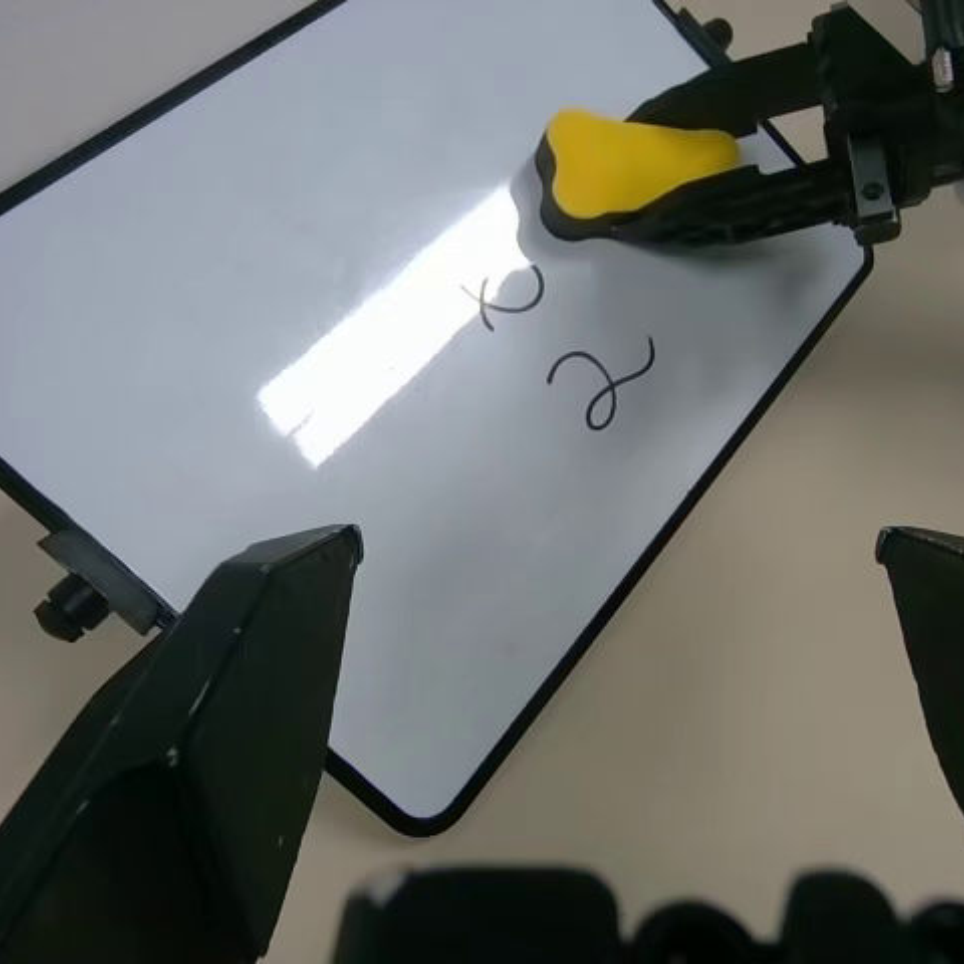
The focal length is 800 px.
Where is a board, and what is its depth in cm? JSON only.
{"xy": [292, 310], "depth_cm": 21.3}
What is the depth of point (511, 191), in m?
0.248
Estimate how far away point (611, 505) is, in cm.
24.2
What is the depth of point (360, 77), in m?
0.237
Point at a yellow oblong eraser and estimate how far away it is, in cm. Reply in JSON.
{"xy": [613, 165], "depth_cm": 25.0}
